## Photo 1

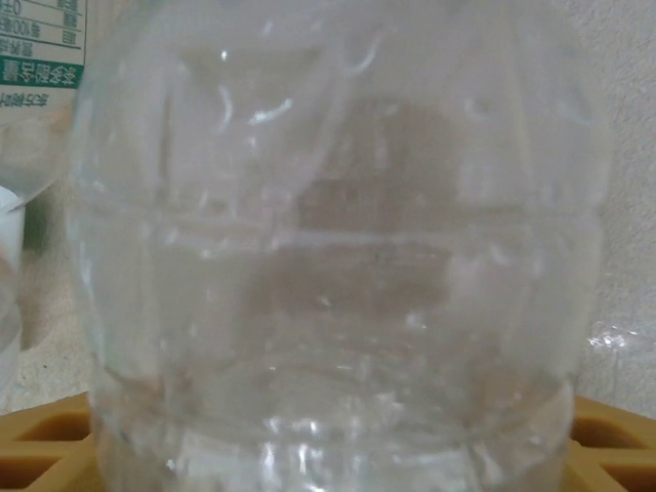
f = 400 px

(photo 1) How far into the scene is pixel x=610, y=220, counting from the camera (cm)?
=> 8.1
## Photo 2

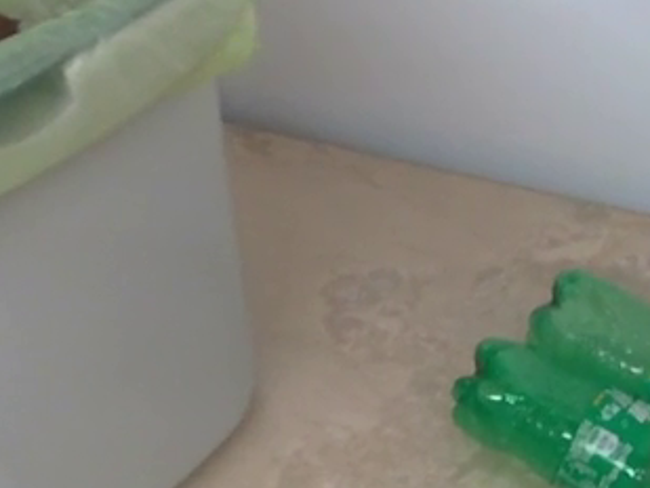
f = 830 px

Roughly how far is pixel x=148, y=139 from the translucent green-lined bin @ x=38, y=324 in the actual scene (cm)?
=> 8.2
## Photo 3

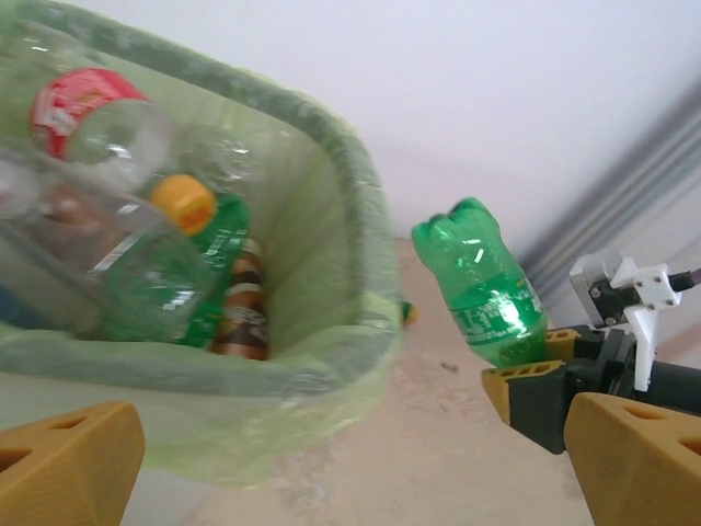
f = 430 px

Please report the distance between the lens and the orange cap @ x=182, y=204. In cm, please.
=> 20.7
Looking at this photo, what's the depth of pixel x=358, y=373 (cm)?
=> 16.6
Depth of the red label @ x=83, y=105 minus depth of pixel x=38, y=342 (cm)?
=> 8.4
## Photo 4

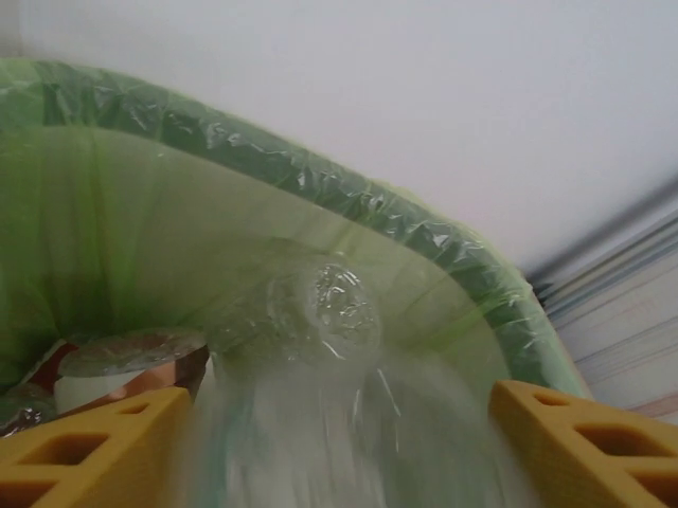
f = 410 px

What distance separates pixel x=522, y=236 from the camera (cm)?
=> 76.1
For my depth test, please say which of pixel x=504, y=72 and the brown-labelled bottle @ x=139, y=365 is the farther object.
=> pixel x=504, y=72
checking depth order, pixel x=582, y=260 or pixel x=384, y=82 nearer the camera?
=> pixel x=384, y=82
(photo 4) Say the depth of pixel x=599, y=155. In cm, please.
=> 60.8
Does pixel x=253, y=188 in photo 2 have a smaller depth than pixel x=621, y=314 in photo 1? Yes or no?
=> no
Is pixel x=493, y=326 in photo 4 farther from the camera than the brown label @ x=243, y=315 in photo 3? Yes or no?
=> no
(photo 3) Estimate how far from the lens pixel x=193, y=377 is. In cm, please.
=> 13.7
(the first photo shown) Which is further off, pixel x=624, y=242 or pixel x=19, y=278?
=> pixel x=19, y=278
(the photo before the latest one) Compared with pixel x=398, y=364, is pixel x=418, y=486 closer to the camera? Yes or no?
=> yes
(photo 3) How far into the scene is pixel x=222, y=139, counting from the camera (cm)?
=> 31.7
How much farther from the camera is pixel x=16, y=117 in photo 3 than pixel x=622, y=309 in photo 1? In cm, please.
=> 17.9
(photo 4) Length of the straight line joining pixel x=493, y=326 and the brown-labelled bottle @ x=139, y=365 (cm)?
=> 15.5
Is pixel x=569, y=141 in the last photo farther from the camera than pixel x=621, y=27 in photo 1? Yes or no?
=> yes
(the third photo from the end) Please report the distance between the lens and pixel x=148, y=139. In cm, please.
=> 31.3
